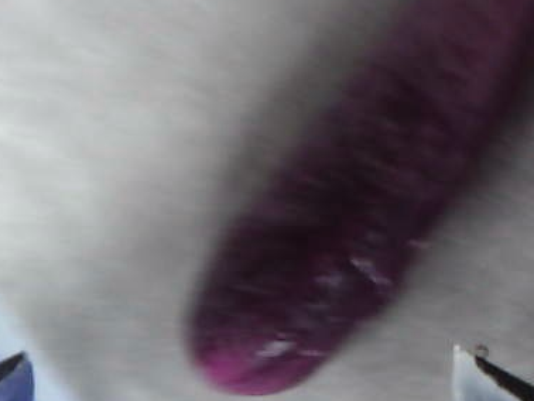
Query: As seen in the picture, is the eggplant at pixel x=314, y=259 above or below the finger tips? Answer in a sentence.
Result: In the picture, the eggplant at pixel x=314, y=259 is above the finger tips.
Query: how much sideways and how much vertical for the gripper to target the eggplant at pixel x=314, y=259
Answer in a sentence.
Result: Slide 1.5 cm to the right and 1.7 cm up.
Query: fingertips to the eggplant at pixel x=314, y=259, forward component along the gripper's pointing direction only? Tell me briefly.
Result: Something like 2.0 cm.
